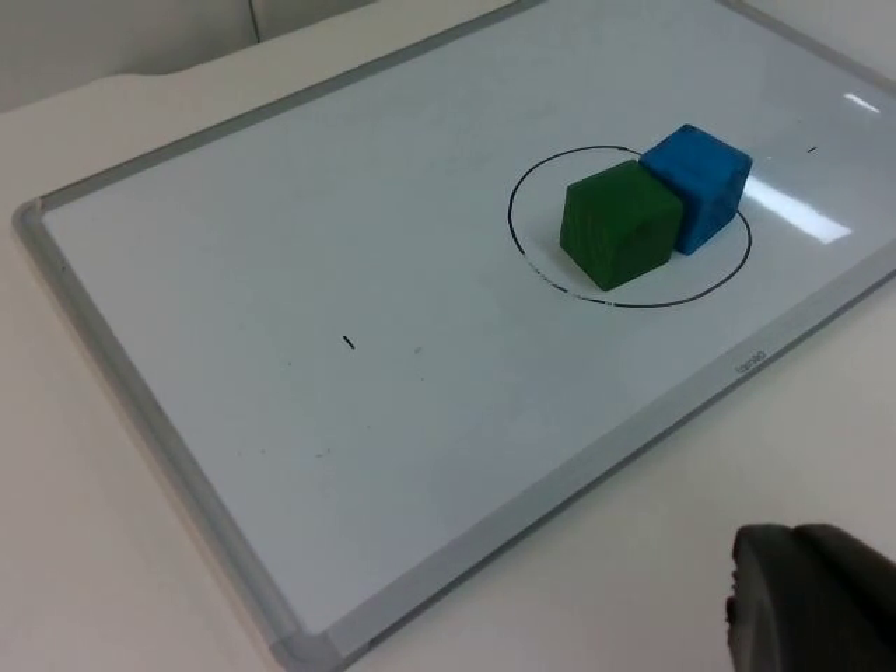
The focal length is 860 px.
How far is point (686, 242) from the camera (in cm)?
52.9
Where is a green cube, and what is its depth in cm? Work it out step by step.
Position in the image: (623, 216)
Edges: (565, 250), (675, 196)
Size in pixels = sqrt((675 - 565)^2 + (250 - 196)^2) = 123 px
True size ≈ 7.2 cm
Distance = focal length * true size / size in pixels = 860 * 7.2 / 123 = 50.3 cm
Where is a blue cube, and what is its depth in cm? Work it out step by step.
Position in the image: (692, 161)
Edges: (668, 138), (727, 222)
Size in pixels = sqrt((727 - 668)^2 + (222 - 138)^2) = 103 px
True size ≈ 6.4 cm
Distance = focal length * true size / size in pixels = 860 * 6.4 / 103 = 53.4 cm
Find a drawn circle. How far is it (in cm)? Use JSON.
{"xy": [692, 276], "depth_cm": 52.7}
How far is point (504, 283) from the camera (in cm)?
52.7
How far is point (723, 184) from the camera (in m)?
0.504
